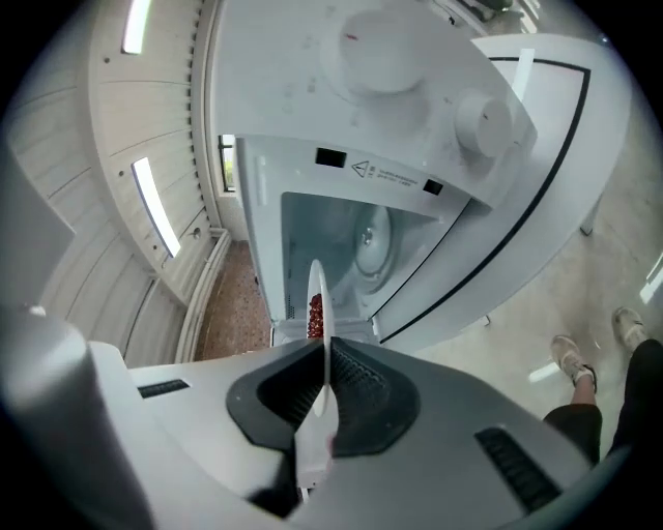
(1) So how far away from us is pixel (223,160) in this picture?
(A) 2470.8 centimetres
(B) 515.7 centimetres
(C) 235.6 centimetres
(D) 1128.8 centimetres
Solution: C
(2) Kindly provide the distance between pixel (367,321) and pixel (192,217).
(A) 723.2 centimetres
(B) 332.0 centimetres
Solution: B
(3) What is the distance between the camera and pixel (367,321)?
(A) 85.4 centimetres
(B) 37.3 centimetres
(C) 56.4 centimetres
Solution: B
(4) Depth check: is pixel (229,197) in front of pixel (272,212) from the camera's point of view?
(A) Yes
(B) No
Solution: B
